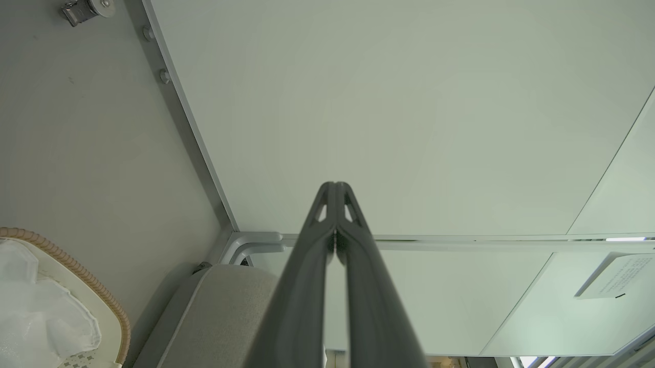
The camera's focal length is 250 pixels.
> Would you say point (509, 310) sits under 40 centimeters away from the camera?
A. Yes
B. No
B
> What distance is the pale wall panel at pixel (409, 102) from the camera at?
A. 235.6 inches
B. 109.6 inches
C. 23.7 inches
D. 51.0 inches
C
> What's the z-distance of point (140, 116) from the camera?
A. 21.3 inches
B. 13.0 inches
A
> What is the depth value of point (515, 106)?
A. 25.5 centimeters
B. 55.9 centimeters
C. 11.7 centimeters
B
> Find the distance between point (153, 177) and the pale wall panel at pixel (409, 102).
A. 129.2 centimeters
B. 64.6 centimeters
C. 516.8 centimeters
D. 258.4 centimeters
B
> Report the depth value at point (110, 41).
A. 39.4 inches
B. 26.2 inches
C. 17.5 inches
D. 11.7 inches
C
